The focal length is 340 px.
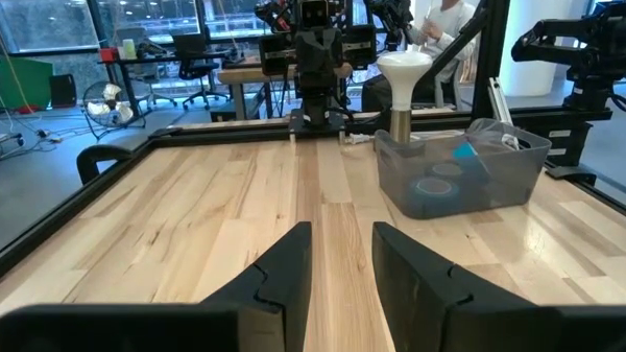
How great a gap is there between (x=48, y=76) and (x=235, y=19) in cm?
238.2

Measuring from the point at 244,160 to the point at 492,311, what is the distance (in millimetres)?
624

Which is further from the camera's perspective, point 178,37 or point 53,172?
point 178,37

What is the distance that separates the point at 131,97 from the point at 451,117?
13.467 feet

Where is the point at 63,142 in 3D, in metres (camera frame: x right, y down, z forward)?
(-2.818, -0.377, 3.772)

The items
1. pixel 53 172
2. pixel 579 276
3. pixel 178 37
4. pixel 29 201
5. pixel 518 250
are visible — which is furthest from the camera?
pixel 178 37

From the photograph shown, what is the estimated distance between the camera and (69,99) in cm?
415.9

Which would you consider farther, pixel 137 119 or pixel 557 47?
pixel 137 119

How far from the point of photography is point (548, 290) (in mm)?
303

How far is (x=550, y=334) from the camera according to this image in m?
0.04

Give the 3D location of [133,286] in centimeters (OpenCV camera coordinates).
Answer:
(-18.4, 11.3, 34.3)

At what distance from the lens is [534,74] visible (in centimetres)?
377.2

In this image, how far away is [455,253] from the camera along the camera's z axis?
0.36 meters

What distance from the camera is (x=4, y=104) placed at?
3.79m

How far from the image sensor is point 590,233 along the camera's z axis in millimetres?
376

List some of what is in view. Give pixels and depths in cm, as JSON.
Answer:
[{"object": "bin", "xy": [504, 180], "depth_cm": 41.9}, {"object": "roll", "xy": [433, 189], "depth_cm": 41.2}]

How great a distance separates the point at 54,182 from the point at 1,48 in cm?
257.1

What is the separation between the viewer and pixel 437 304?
63 millimetres
